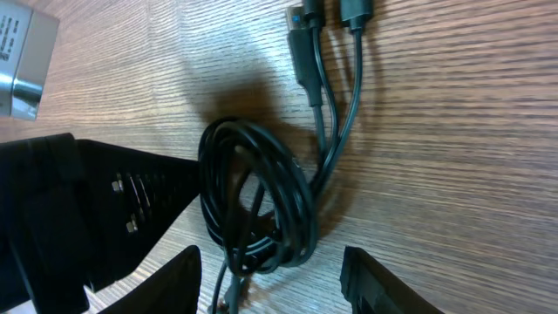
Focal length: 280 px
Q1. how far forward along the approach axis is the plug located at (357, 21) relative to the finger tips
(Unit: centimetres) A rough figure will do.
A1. 6

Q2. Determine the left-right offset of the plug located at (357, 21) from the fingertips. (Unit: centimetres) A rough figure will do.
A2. right by 3

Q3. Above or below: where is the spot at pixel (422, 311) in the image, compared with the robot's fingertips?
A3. below

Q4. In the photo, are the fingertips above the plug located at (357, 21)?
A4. no

